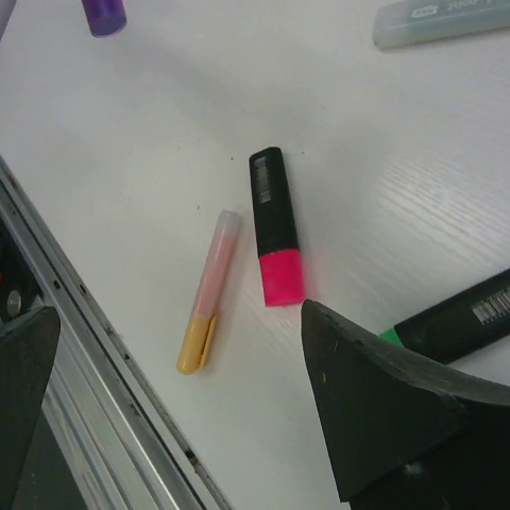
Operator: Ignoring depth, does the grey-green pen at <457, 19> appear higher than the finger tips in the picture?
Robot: yes
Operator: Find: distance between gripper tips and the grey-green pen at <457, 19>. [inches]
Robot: 8.3
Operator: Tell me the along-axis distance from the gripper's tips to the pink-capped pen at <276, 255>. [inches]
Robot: 3.4
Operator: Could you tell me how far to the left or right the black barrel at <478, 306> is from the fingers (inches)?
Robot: right by 5.4
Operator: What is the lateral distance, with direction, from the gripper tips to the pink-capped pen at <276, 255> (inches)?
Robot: right by 2.2
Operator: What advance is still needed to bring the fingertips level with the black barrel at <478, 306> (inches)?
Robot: 0.9
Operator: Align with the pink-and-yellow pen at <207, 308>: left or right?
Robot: right
